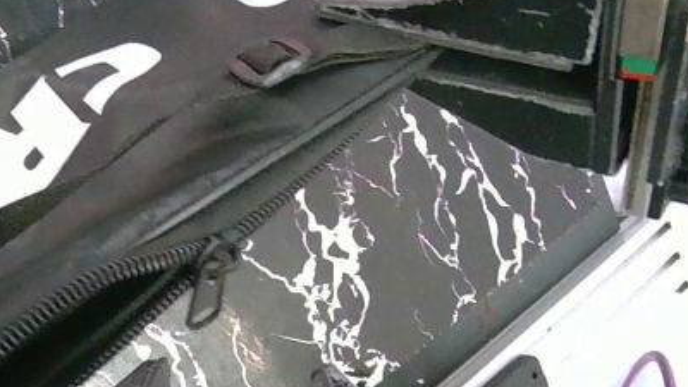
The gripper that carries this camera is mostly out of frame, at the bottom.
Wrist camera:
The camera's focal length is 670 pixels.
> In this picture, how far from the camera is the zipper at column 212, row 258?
That's 0.148 m.
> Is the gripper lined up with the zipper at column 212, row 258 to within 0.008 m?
No.
